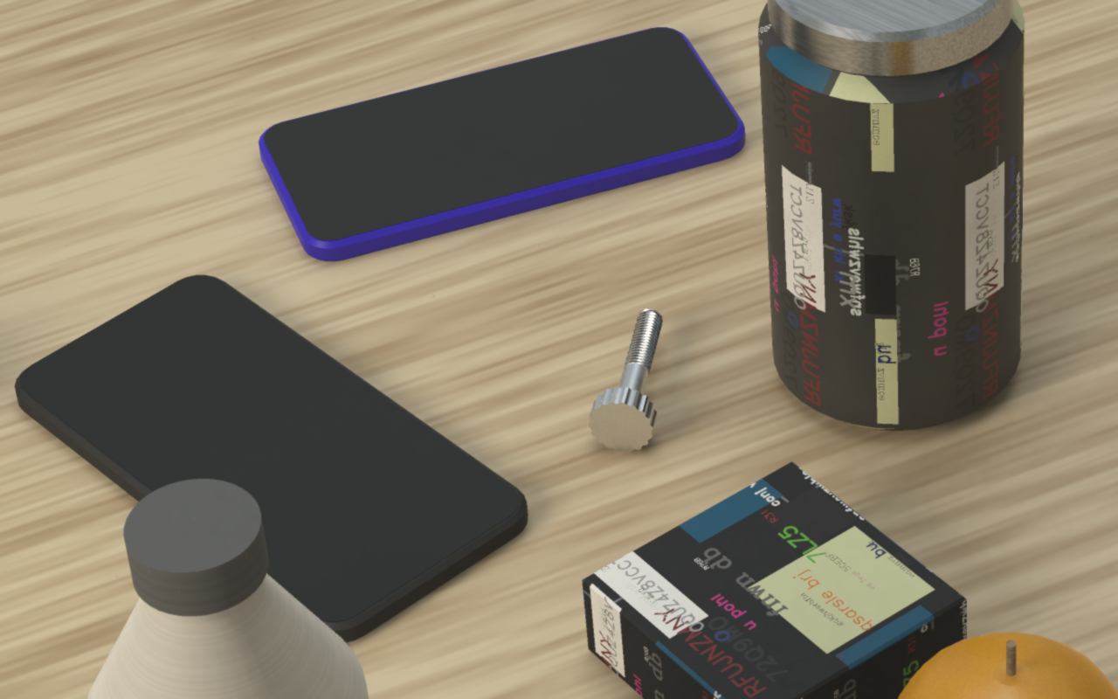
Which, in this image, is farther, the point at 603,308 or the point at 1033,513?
the point at 603,308

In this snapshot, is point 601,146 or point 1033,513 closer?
point 1033,513

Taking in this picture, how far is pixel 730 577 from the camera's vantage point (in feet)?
3.265

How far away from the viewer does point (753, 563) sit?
99.9cm

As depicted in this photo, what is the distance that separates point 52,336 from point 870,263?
0.268 meters

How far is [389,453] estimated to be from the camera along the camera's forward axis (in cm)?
107.5

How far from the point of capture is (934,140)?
1.006 metres

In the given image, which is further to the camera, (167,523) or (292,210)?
(292,210)

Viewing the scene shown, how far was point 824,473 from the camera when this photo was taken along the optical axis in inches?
42.01

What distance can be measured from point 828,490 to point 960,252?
0.077 meters

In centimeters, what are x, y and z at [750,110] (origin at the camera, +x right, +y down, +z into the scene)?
(6.3, -7.8, 120.6)

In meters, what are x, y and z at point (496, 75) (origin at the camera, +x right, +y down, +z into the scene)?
(-0.021, -0.090, 1.217)

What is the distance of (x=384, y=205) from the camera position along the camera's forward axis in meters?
1.167

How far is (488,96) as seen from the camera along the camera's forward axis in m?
1.208

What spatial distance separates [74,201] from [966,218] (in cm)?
31.8

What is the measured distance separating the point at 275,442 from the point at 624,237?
14.3cm

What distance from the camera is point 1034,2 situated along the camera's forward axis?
4.075ft
